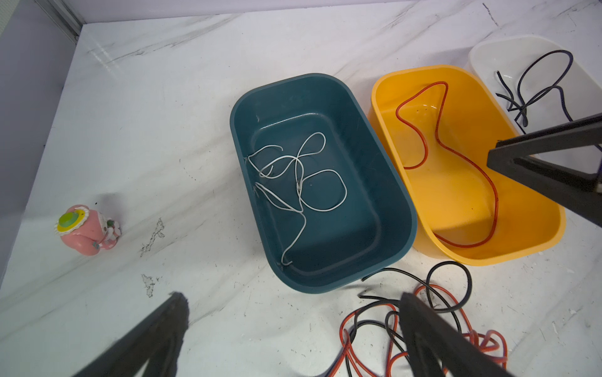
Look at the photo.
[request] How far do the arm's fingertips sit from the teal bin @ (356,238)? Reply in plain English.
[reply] Distance from the claw tips to the teal bin @ (356,238) is estimated at 19.7 cm.
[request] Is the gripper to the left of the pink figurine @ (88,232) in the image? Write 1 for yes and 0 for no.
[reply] 0
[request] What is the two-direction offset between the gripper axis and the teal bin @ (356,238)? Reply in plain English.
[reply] To center the teal bin @ (356,238) on the tool axis, the gripper moves 8.1 cm right and 9.3 cm down.
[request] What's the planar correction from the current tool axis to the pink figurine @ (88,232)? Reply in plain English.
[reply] To center the pink figurine @ (88,232) on the tool axis, the gripper moves 22.3 cm left and 5.8 cm down.
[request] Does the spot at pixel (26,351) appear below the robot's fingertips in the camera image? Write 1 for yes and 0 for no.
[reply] 1.
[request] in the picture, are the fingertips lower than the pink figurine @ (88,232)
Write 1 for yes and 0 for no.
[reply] 1.
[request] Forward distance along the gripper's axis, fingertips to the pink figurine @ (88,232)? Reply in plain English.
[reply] Only counting the approach direction, the pink figurine @ (88,232) is forward of the fingertip plane by 12.6 cm.
